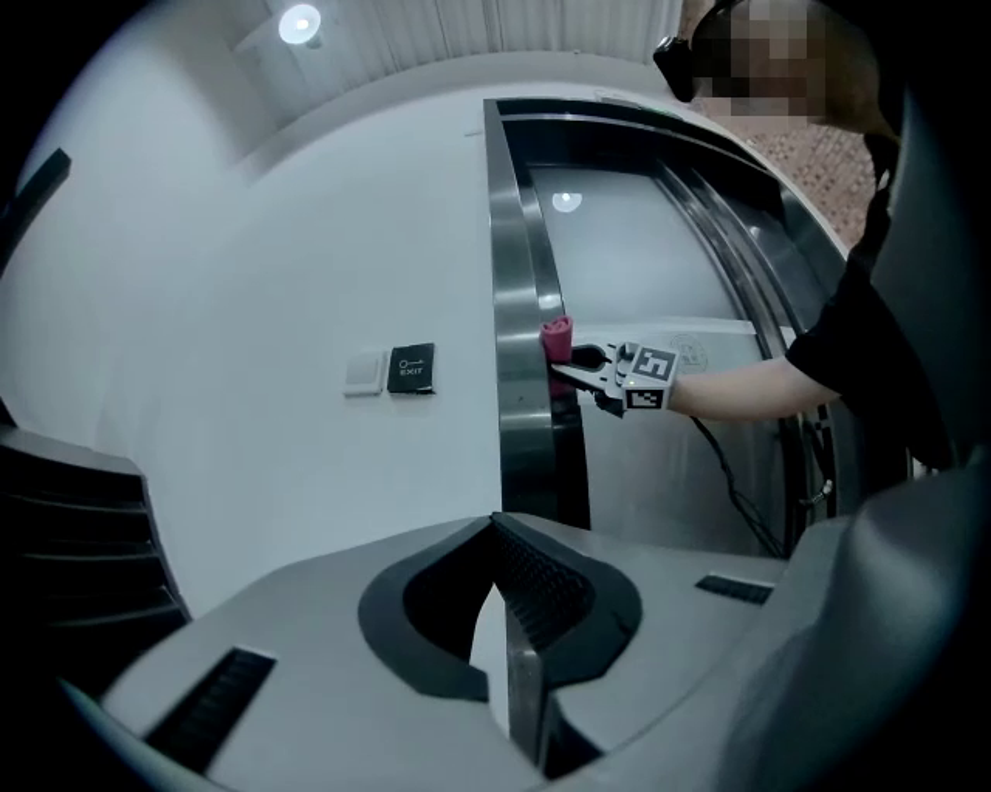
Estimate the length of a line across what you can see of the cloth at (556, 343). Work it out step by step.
Real span ≈ 7.1 cm
Opposite edges: (556, 317), (556, 362)
Span in pixels = 362 - 317 = 45 px
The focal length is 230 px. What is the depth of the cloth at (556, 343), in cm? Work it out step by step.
Distance from the camera = focal length × real span / span in pixels = 230 × 7.1 / 45 = 36.3 cm
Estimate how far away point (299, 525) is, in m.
0.346
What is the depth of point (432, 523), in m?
0.329
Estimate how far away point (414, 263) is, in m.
0.501
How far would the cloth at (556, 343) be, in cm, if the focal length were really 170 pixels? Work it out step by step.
Distance from the camera = focal length × real span / span in pixels = 170 × 7.1 / 45 = 26.8 cm
